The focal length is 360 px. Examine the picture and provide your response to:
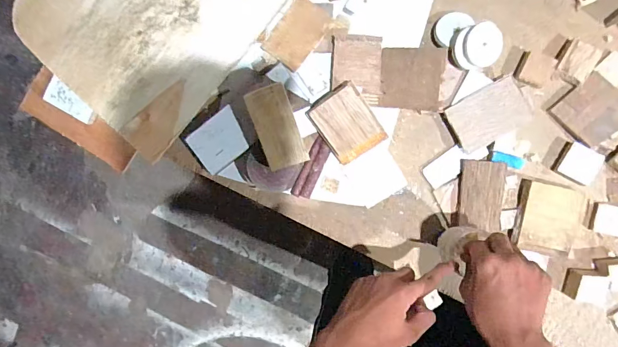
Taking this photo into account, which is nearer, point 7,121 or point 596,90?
point 596,90

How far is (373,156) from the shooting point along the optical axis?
21.72 inches

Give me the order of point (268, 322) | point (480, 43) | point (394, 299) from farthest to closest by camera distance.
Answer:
point (268, 322) → point (480, 43) → point (394, 299)

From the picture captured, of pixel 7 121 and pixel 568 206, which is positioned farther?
pixel 7 121

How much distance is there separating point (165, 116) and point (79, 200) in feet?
3.557

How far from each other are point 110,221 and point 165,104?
40.88 inches

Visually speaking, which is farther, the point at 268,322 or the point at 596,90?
the point at 268,322

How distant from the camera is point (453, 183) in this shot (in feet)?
1.789

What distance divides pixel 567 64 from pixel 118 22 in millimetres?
627

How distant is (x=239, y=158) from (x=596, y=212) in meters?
0.528

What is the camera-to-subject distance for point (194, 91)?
0.532m

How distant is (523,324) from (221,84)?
0.486 m

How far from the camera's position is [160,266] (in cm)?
136.5

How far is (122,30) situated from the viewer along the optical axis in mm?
519

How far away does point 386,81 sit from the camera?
0.534m

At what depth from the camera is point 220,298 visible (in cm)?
135.7

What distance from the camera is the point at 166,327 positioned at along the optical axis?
1.383 m

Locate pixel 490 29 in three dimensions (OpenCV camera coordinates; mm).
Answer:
(244, -193, 505)

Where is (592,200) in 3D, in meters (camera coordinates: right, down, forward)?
(0.410, 0.040, 0.531)

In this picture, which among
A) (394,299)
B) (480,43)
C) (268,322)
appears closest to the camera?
(394,299)

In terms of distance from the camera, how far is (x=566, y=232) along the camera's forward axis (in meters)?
0.526

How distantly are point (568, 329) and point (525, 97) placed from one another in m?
0.354

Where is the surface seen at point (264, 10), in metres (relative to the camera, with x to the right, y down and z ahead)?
(-0.064, -0.234, 0.537)
